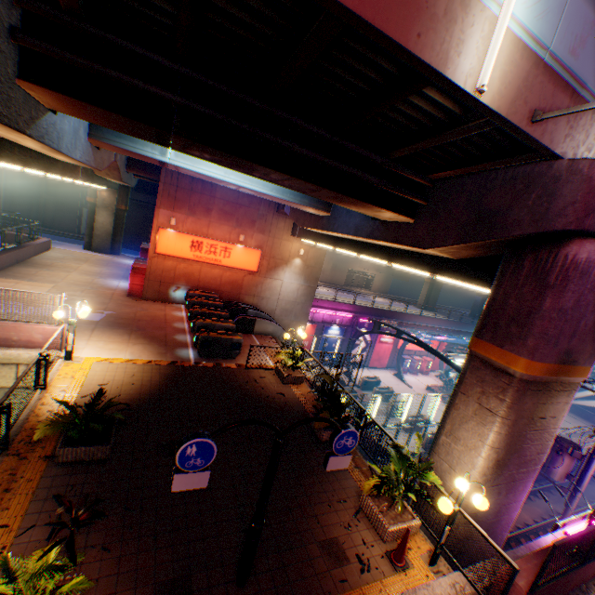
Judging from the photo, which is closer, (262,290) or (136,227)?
(262,290)

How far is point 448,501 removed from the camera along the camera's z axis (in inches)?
242

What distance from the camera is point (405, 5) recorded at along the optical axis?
4031 millimetres

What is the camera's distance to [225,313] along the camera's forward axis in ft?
55.7

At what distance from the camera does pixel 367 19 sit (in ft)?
12.8

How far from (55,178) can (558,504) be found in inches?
2267

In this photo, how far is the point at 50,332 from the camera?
10805mm

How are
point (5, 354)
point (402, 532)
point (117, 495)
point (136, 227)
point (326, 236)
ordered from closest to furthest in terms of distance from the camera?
point (117, 495) < point (402, 532) < point (5, 354) < point (326, 236) < point (136, 227)

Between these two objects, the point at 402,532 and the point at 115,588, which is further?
the point at 402,532

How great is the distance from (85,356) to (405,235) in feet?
40.4

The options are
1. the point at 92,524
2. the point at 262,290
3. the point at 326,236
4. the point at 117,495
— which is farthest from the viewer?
the point at 262,290

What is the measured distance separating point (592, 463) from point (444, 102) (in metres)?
14.6

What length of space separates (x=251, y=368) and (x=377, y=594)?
8830 mm

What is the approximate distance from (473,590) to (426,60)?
1007 cm

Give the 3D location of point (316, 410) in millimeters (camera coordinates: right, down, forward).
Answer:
(743, 4405, 11602)

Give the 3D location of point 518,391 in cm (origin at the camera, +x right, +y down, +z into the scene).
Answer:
(511, 218, 689)

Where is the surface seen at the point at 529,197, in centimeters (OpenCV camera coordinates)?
(507, -219, 651)

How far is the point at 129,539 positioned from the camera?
18.5 ft

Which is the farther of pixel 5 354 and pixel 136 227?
pixel 136 227

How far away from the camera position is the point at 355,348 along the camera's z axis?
32812mm

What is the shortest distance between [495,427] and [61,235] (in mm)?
43473

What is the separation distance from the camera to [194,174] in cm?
1229

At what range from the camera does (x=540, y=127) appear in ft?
18.6
